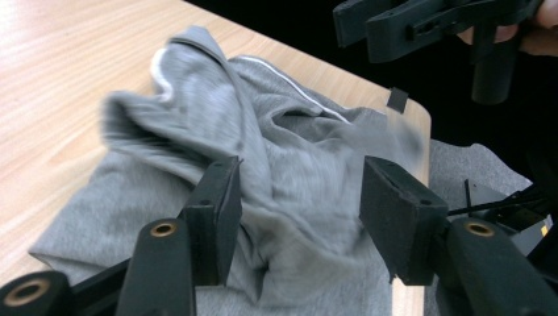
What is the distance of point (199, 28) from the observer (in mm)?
215

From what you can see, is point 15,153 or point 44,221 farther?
point 15,153

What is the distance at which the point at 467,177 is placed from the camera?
1.237m

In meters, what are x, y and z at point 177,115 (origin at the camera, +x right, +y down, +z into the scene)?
(-0.059, -0.025, 0.167)

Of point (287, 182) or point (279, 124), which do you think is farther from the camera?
point (279, 124)

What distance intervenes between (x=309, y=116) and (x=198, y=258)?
18.3 cm

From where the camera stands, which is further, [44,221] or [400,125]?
[400,125]

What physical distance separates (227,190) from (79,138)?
17.7 cm

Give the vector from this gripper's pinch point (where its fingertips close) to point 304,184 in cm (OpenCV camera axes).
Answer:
(0.8, 1.2, 8.0)

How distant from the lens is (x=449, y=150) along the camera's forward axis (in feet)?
4.341

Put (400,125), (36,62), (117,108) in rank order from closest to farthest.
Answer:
(117,108), (36,62), (400,125)

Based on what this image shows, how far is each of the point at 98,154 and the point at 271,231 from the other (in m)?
0.140

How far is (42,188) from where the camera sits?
173mm

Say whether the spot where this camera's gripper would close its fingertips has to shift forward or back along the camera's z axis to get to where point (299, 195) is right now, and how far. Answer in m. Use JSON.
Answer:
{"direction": "forward", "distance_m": 0.074}

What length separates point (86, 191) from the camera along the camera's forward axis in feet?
0.517

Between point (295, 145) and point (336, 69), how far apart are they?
0.613 feet

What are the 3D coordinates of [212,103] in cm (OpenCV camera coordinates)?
(-4.2, -3.5, 18.3)

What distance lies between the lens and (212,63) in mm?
200

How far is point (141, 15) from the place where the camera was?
33.1cm

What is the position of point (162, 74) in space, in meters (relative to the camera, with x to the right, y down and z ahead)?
(-0.072, -0.052, 0.179)

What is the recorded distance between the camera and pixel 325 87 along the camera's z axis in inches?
12.73

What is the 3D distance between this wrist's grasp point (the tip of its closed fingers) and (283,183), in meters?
0.078

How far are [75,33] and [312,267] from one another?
1.028ft

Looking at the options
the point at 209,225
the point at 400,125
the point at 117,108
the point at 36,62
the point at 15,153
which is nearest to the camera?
the point at 209,225

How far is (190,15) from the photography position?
358 millimetres

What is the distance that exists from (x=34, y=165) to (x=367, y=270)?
0.738ft

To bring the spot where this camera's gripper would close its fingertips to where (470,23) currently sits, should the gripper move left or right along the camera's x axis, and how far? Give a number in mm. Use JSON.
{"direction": "right", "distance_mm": 88}
